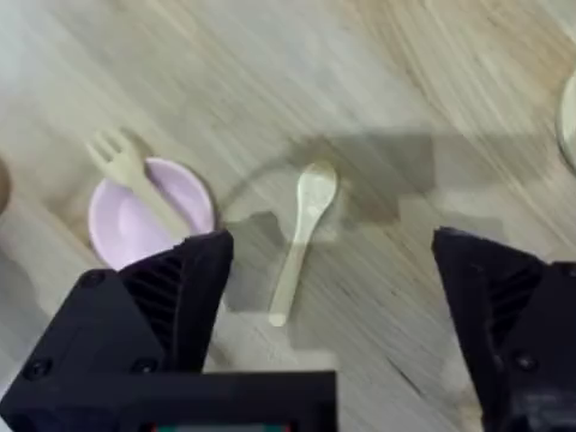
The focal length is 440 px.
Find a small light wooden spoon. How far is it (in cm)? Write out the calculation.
Pixel: (317, 185)
Endpoints: (270, 309), (326, 162)
Size in pixels = √((326 - 270)² + (309 - 162)²) = 157 px
Physical size ≈ 10.3 cm
Distance from the camera = focal length × physical size / size in pixels = 440 × 10.3 / 157 = 28.9 cm
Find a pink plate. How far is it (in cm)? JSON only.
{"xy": [130, 238], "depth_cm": 28.4}
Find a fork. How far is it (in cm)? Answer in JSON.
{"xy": [114, 155], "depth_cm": 26.9}
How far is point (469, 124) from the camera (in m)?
0.283
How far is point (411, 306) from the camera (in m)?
0.291
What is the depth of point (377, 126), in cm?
28.4
